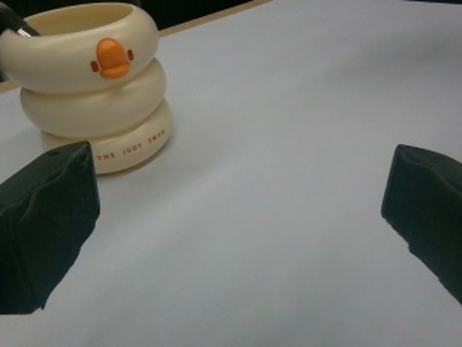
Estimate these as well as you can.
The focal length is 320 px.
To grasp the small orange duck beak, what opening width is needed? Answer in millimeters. 19
